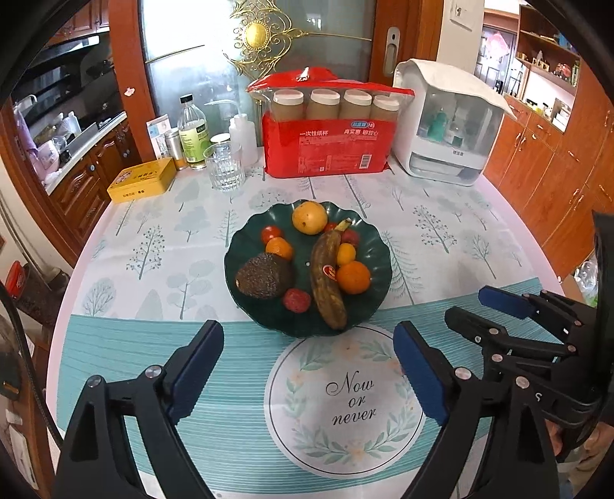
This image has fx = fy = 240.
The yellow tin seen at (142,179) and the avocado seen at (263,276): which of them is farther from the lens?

The yellow tin.

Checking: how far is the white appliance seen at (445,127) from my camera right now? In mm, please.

408 mm.

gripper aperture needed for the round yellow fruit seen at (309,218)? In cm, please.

5.7 cm.

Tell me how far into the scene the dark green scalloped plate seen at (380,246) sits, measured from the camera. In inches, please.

13.8 in.

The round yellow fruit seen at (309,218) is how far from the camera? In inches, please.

13.9 in.

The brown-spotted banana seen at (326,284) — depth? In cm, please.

29.0 cm.

